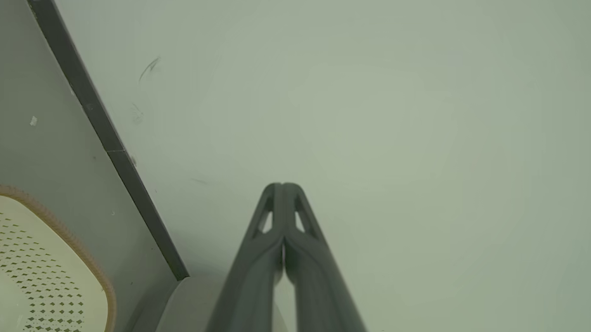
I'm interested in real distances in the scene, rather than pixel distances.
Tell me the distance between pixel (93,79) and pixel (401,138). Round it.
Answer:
My estimate is 23 in.
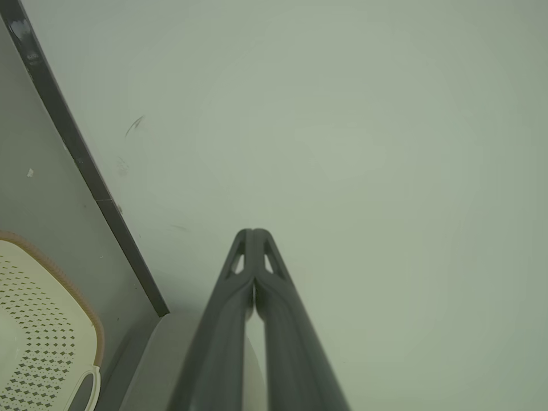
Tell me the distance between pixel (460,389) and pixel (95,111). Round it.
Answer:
My estimate is 54 in.
